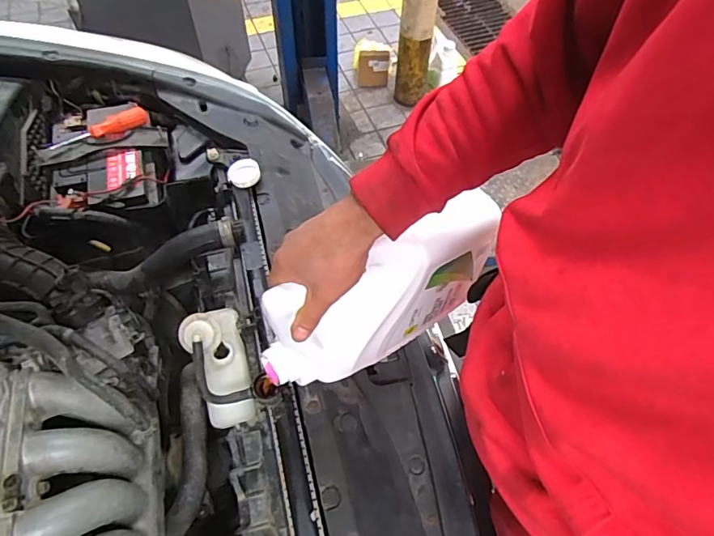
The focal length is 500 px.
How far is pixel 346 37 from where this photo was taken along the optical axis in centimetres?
257.6

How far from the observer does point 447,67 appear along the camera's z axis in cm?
221.9

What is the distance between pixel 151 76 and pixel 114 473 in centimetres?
67.0

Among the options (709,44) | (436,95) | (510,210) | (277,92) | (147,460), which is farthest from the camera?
(277,92)

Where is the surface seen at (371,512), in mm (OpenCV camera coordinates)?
(16, 281, 571)

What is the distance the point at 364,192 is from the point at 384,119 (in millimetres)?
1898

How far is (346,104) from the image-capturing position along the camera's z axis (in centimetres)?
226.7

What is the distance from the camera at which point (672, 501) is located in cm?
23.0

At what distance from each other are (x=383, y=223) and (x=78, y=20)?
1992mm

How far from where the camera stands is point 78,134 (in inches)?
33.61

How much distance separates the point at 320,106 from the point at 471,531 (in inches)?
61.61

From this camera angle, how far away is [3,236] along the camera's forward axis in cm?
68.7

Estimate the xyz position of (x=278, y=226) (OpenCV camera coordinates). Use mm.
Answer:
(-127, -67, 797)

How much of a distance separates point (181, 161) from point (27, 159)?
24.7cm

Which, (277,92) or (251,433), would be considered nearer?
(251,433)

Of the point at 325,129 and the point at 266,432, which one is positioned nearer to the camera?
the point at 266,432

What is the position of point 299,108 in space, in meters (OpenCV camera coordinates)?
(-0.230, -0.644, 2.003)

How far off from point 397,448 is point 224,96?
684mm

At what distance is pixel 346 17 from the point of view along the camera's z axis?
2.669 m

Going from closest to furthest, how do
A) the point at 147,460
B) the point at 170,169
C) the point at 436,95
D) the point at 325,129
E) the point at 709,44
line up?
the point at 709,44 < the point at 436,95 < the point at 147,460 < the point at 170,169 < the point at 325,129

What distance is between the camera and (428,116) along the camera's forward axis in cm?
42.5

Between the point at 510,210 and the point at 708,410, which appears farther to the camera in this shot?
the point at 510,210

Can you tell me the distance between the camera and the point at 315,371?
0.589 meters
